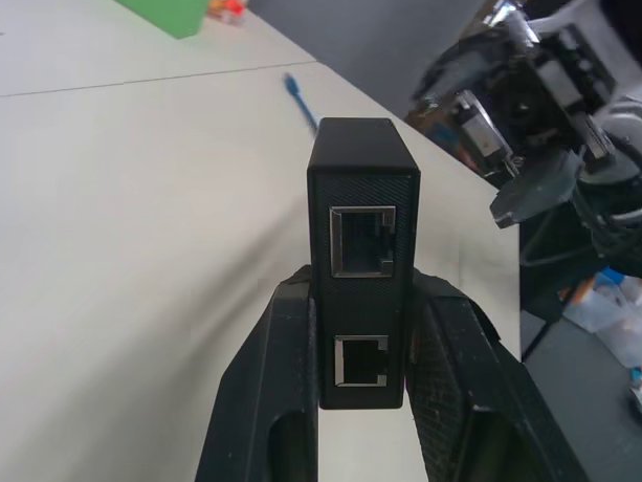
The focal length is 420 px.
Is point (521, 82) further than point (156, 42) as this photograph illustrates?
No

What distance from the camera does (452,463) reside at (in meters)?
0.063

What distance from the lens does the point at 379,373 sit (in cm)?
8.7

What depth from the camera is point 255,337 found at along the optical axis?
0.231ft

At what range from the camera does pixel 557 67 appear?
6.38 inches

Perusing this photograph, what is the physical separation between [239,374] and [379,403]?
41 millimetres

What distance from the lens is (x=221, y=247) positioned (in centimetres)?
25.3

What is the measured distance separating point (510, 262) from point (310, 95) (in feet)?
1.018

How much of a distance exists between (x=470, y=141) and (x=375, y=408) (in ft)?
0.422

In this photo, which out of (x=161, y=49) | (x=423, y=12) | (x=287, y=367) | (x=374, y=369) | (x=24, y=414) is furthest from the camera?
(x=423, y=12)

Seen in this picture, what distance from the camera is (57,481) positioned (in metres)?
0.135

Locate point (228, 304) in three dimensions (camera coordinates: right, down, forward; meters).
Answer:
(-0.050, 0.035, 0.224)

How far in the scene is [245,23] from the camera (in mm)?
614

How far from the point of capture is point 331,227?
0.078m

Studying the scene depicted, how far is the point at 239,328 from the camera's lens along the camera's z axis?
0.216 m

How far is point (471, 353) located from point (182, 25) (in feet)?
1.566

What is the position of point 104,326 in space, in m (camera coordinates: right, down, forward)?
(-0.095, 0.038, 0.181)

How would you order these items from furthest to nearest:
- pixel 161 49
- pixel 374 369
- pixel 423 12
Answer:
pixel 423 12, pixel 161 49, pixel 374 369

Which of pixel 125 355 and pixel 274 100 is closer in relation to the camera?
pixel 125 355

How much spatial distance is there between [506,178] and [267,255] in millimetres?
150

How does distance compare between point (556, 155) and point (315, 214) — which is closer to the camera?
point (315, 214)

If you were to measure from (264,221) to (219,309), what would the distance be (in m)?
0.089

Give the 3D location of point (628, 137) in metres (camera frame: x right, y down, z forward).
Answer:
(0.189, -0.063, 0.249)
